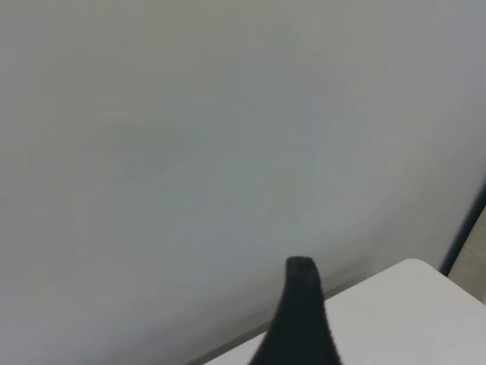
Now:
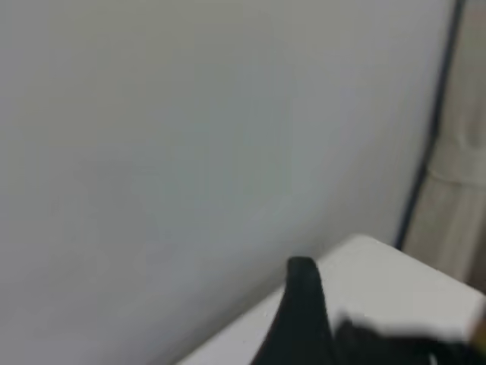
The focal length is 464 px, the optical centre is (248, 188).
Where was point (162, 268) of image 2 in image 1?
[208, 246]
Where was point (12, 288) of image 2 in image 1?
[53, 237]
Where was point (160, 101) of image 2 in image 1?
[248, 58]
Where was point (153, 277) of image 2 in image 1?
[197, 254]
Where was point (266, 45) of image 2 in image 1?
[370, 17]
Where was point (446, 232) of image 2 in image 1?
out of view
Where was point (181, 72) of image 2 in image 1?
[276, 29]
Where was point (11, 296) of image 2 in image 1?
[50, 246]
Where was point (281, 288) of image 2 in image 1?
hidden
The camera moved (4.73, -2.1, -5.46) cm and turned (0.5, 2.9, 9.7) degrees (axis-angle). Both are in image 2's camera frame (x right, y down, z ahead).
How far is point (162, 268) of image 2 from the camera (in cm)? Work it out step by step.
Match in image 1: (208, 246)
Lens distortion: small
With the camera's turn undone = (208, 246) rotated by (-0.5, -2.9, -9.7) degrees = (195, 258)
Parallax in x = 195 - 162 = 33 px
Pixels from centre = 195 - 248 = -53 px
Depth = (focal length * move right - pixels from centre * move ahead) / parallax = (464 * 4.73 - (-53) * (-5.46)) / 33 = (2194.72 - 289.38) / 33 = 1905.34 / 33 = 57.7 cm
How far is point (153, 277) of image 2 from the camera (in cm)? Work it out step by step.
Match in image 1: (197, 254)
Lens distortion: small
With the camera's turn undone = (197, 254) rotated by (-0.5, -2.9, -9.7) degrees = (185, 268)
Parallax in x = 185 - 153 = 32 px
Pixels from centre = 185 - 248 = -63 px
Depth = (focal length * move right - pixels from centre * move ahead) / parallax = (464 * 4.73 - (-63) * (-5.46)) / 32 = (2194.72 - 343.98) / 32 = 1850.74 / 32 = 57.8 cm
